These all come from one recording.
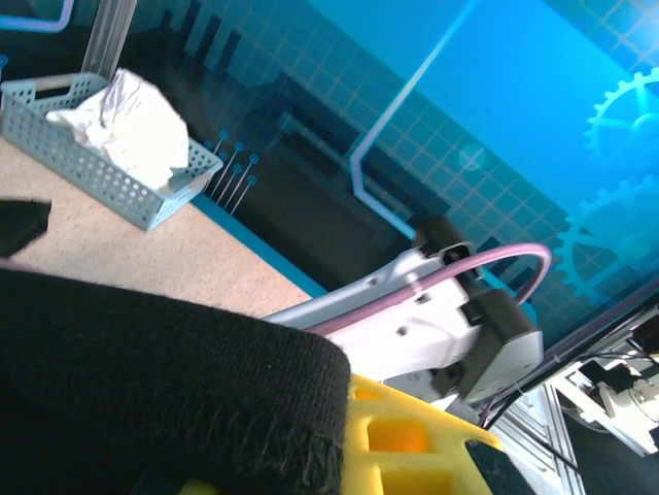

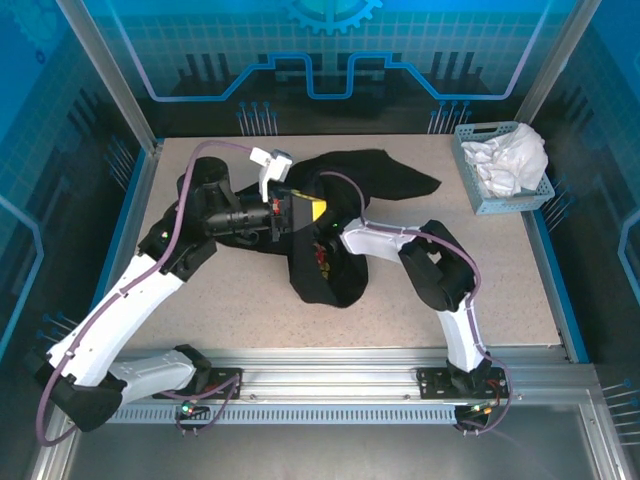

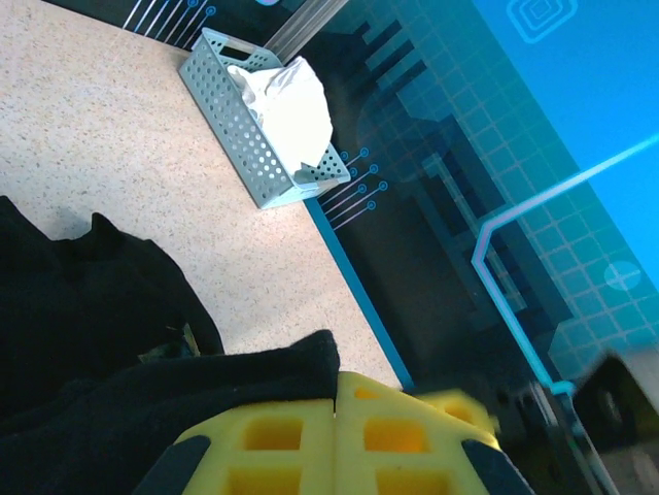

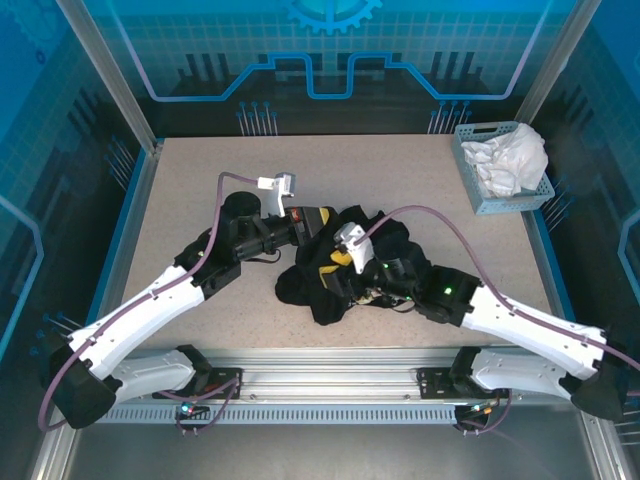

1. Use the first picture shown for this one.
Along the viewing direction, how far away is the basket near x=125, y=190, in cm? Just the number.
62.0
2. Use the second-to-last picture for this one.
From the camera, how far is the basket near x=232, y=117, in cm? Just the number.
61.3
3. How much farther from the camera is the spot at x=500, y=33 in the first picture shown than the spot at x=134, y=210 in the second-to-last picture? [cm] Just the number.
11.2
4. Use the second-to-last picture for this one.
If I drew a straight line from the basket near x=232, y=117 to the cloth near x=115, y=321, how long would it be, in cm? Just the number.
39.2
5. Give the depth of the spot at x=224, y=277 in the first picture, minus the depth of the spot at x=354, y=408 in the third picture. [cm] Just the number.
61.3
